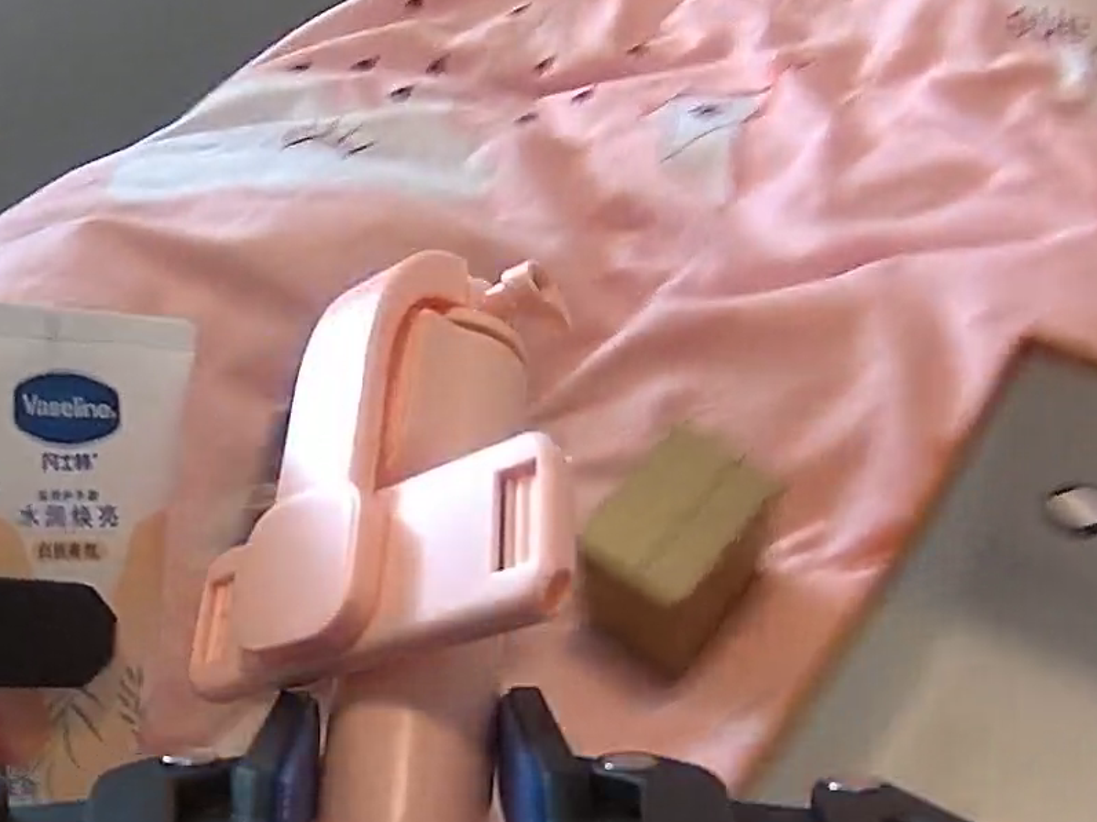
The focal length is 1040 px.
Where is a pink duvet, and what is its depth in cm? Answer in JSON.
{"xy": [929, 61], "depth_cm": 51.6}
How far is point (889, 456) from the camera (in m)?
0.356
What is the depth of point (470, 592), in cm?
11.4
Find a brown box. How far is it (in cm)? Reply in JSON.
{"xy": [670, 552], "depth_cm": 31.5}
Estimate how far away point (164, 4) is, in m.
1.493
